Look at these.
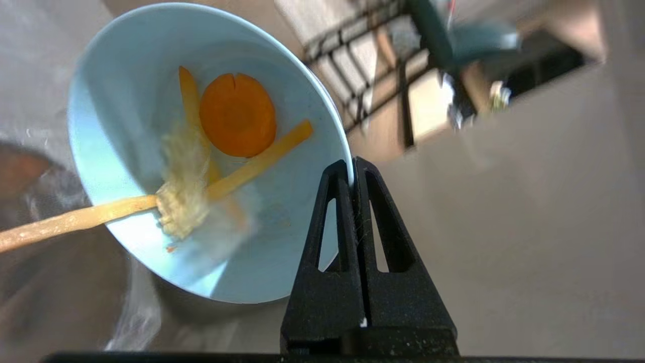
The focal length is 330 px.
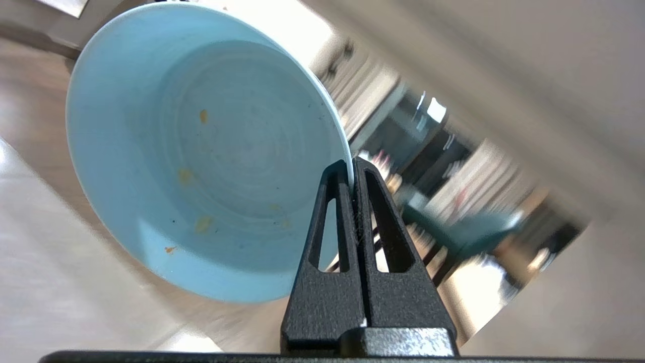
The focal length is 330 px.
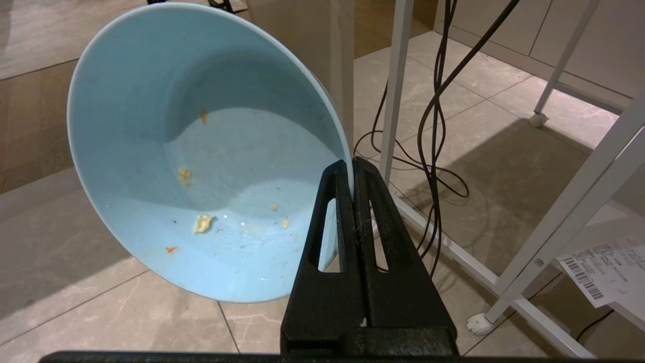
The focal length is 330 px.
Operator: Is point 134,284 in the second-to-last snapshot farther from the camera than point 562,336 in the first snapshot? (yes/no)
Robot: yes
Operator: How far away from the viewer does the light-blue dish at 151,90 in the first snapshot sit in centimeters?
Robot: 16.3
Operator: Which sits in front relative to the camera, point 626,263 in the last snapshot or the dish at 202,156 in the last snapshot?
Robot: dish at 202,156 in the last snapshot
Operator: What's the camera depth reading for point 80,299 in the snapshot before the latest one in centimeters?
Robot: 76.6
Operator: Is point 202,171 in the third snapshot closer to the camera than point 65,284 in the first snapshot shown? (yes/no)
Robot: yes
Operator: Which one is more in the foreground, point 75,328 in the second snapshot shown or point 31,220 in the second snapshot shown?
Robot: point 75,328 in the second snapshot shown
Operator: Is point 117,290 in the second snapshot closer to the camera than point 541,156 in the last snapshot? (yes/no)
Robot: yes
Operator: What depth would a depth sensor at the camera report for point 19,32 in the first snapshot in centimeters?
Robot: 58.8
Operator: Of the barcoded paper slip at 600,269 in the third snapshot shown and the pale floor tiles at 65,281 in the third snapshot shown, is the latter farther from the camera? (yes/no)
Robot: yes
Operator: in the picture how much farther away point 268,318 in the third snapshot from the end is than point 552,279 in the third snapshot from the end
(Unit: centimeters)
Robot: 24.4
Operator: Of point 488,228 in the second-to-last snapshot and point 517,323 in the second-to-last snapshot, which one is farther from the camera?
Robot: point 488,228 in the second-to-last snapshot
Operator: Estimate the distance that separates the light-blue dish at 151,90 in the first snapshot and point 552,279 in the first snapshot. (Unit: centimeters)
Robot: 44.4
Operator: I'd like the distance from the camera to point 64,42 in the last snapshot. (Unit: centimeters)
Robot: 208.0
